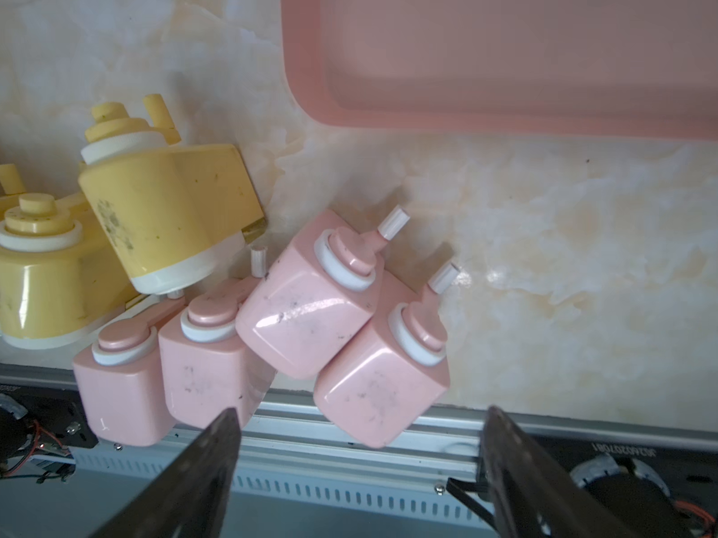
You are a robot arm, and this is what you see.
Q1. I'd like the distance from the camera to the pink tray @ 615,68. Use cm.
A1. approx. 15.9 cm

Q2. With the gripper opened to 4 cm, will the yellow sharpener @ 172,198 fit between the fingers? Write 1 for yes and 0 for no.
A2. 0

